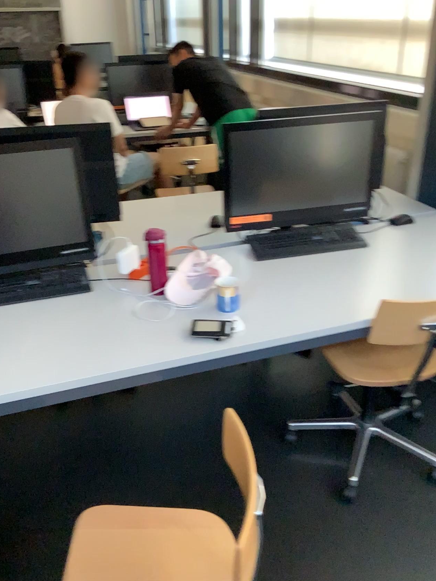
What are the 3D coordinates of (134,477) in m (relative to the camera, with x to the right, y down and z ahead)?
(-0.31, 0.69, 2.04)

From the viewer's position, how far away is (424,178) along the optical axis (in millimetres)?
2507

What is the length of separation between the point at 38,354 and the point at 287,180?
1.09 metres

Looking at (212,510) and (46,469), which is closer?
(212,510)

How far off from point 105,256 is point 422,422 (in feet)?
4.78

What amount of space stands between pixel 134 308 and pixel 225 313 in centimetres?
30

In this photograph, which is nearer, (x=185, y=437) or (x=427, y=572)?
(x=427, y=572)

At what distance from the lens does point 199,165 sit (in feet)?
11.8

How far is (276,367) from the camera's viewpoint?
263 centimetres

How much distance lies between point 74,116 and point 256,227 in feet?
6.51

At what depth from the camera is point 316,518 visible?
1.86 m

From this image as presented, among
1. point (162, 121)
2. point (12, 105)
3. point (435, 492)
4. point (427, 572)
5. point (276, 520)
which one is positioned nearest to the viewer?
point (427, 572)

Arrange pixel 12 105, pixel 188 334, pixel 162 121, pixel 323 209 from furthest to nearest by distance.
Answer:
pixel 12 105 → pixel 162 121 → pixel 323 209 → pixel 188 334

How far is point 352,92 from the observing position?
11.7ft

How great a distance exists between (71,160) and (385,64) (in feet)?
10.8

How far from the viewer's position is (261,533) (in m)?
1.81

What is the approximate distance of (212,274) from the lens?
1.84 meters

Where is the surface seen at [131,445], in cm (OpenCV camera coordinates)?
(-34, 62, 220)

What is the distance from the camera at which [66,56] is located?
3.60 m

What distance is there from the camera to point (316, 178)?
2052mm

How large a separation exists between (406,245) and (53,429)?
5.26 ft

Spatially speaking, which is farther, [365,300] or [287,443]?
[287,443]

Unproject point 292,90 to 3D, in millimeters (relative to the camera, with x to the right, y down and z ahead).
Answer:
(565, -1517, 4175)
